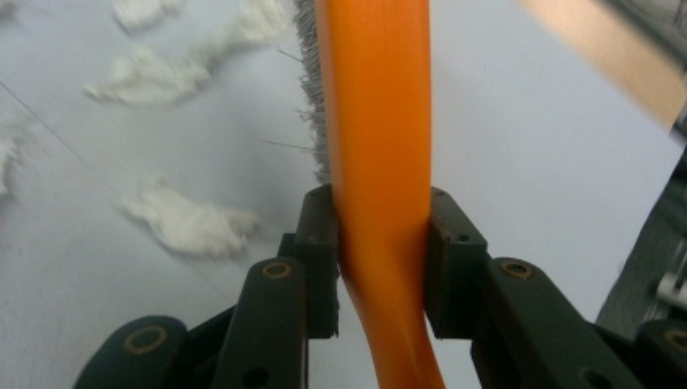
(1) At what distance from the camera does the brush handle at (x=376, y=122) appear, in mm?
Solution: Around 76 mm.
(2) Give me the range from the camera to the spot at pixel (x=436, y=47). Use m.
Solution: Around 0.25 m.
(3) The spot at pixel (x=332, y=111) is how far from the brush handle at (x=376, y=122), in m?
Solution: Around 0.01 m.
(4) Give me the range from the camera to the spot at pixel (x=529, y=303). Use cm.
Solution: Around 6 cm.
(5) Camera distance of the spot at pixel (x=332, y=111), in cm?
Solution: Around 8 cm.
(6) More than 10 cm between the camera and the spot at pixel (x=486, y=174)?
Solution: Yes.
